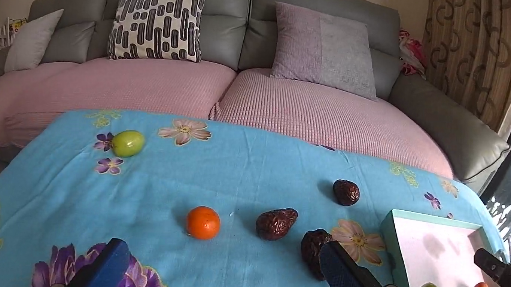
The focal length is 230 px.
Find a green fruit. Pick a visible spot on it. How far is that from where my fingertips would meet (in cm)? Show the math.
Where the fingertips would meet: pixel (222, 233), depth ≈ 13.1 cm
Green fruit: pixel (128, 143), depth ≈ 30.9 cm
Ahead = object depth - fingertip depth = 30.9 - 13.1 = 17.8 cm
Right of the fingertips ≈ -13.5 cm
Down from the fingertips ≈ -7.8 cm
Straight-line distance = √(ahead² + right² + down²) = √(17.8² + (-13.5)² + (-7.8)²) = 23.7 cm
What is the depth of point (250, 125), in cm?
47.0
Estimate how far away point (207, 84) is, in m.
0.636
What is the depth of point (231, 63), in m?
0.892
